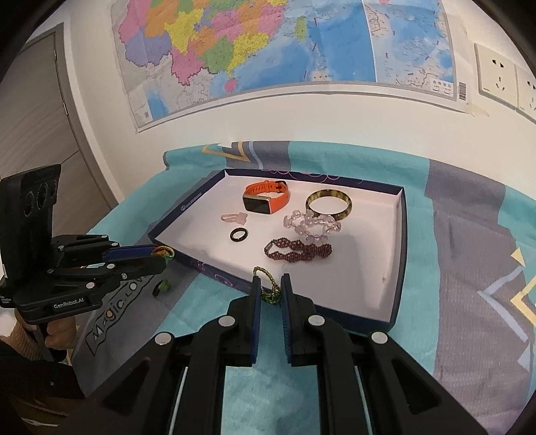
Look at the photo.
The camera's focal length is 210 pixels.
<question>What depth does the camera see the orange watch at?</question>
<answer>272 millimeters</answer>
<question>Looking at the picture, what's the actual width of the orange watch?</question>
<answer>63 millimeters</answer>
